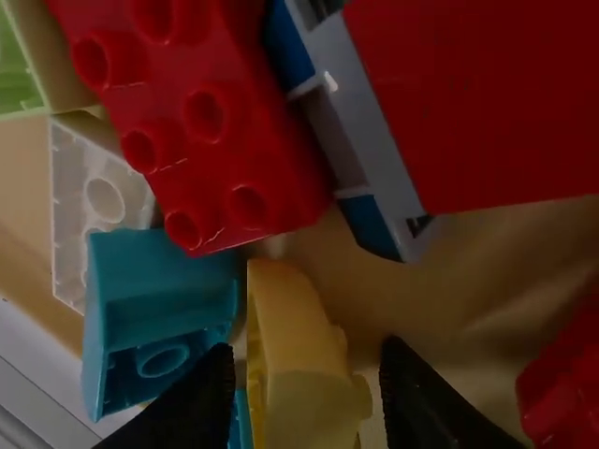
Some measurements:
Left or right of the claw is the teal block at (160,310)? left
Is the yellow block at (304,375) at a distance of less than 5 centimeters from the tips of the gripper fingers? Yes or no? Yes
